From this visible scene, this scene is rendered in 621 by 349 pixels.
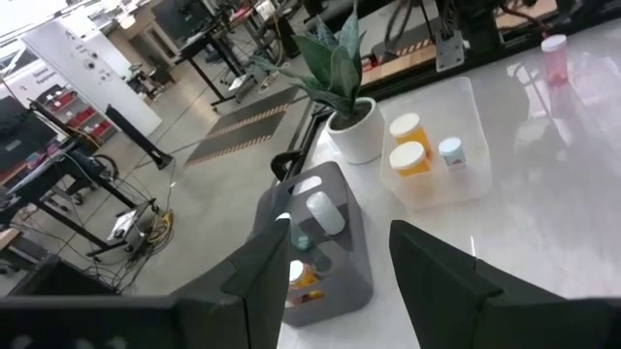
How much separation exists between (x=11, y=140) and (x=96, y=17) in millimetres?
2985

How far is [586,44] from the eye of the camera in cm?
46.0

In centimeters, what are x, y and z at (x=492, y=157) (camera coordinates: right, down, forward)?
(23.6, -2.6, 41.1)

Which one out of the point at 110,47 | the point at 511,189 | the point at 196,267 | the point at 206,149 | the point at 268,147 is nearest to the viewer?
the point at 511,189

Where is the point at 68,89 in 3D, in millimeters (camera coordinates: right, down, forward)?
(-3336, -1197, 4234)

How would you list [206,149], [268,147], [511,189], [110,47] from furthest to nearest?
[110,47]
[206,149]
[268,147]
[511,189]

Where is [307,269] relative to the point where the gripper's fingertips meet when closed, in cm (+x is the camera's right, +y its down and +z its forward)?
(-1.7, 9.1, 26.6)

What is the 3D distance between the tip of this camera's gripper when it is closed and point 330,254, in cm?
34.7

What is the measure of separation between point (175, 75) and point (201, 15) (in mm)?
1592

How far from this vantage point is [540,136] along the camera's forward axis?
0.392m

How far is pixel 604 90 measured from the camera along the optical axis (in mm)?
388

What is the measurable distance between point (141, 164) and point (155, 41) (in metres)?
1.977

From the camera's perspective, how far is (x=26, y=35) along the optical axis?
3793mm

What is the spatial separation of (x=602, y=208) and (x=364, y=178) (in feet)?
0.965

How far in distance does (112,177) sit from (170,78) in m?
2.599

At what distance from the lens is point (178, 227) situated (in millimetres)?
2829

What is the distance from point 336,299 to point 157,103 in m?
5.781

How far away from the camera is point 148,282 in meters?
2.419

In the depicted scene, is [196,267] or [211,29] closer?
[196,267]

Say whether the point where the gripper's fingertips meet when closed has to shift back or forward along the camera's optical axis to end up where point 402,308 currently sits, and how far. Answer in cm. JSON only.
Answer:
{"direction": "forward", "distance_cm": 22.7}

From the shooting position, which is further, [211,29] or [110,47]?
[110,47]

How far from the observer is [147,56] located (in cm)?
492.2

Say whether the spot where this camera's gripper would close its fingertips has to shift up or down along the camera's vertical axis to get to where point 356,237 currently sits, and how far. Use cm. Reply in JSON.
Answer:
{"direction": "down", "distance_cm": 5.5}

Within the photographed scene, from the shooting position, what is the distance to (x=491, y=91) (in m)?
0.499

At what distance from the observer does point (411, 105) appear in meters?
0.583

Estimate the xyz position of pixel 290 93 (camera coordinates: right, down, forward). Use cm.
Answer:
(-26.0, -96.5, 361.2)

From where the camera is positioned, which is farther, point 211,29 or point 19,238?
point 211,29
